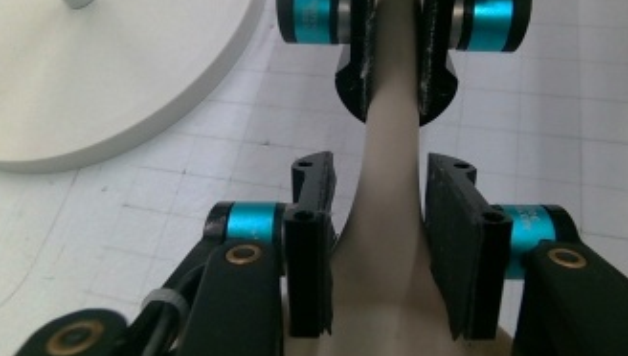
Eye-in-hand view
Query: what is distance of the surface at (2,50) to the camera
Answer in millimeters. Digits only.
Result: 231
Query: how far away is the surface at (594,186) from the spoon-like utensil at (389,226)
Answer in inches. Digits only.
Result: 4
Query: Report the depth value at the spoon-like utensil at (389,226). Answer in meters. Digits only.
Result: 0.09
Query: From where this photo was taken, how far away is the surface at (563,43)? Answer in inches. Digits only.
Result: 7
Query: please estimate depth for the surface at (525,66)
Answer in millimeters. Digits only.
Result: 179
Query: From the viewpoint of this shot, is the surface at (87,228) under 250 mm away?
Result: yes
